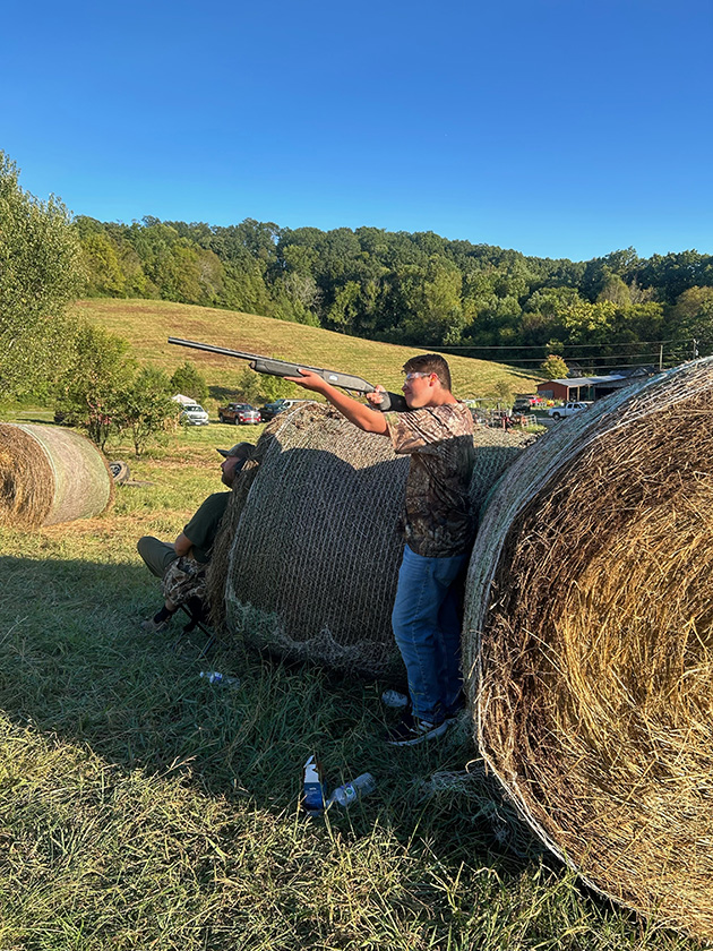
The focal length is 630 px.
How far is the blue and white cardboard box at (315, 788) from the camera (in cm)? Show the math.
Endpoints: (310, 755), (319, 813)
Actual size ≈ 29.4 cm
Apparent size = √((319 − 310)² + (813 − 755)²) = 59 px
Depth = focal length × actual size / apparent size = 630 × 29.4 / 59 = 313.9 cm
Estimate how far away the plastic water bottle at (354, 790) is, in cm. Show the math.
Endpoints: (328, 805), (374, 779)
Actual size ≈ 27.1 cm
Apparent size = √((374 − 328)² + (805 − 779)²) = 53 px
Depth = focal length × actual size / apparent size = 630 × 27.1 / 53 = 322.1 cm
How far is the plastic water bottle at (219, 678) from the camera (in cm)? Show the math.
Endpoints: (199, 673), (239, 685)
Actual size ≈ 28.8 cm
Apparent size = √((239 − 199)² + (685 − 673)²) = 42 px
Depth = focal length × actual size / apparent size = 630 × 28.8 / 42 = 432.0 cm
